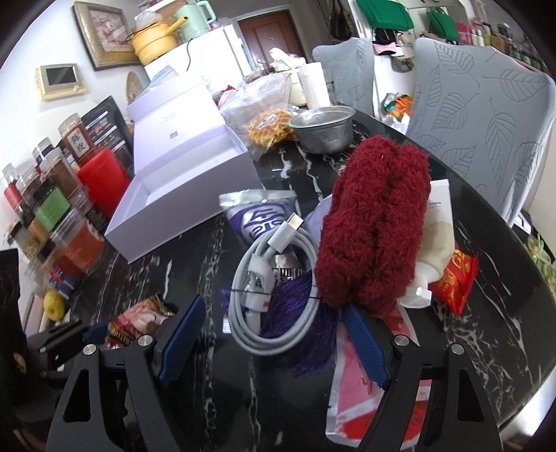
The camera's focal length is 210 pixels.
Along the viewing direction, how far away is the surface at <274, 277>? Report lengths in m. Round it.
Approximately 0.11 m.
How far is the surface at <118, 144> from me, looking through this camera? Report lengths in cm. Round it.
It's about 39 cm away.
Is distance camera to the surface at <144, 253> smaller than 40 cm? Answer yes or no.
yes
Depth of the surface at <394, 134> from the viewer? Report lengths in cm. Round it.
It's 28 cm away.
